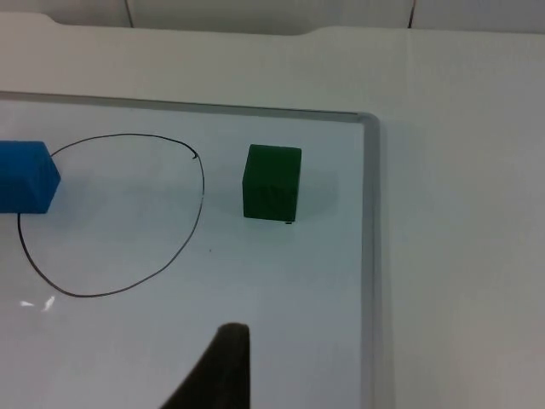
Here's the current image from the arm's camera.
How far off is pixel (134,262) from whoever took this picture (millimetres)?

It's roughly 457 mm from the lens.

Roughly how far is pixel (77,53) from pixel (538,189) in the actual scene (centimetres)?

Straight line: 57.3 cm.

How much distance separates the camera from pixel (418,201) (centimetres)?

50.6 cm, roughly.

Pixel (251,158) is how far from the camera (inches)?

Looks like 18.4 in.

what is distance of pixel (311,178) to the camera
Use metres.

Pixel (311,178) sits about 0.523 m away.

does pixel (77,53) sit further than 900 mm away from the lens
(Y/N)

N

